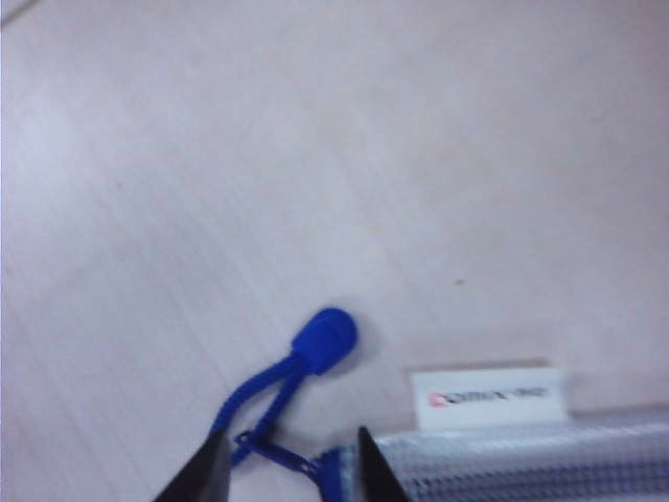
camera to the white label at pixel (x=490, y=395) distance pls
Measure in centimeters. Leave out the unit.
13.3
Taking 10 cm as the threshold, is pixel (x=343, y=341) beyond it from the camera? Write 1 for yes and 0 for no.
1
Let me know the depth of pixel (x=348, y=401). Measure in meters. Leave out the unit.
0.141
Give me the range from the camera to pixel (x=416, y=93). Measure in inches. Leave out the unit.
5.6
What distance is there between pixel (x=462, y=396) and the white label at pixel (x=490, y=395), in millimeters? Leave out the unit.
8
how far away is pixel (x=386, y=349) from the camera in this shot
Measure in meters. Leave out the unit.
0.140
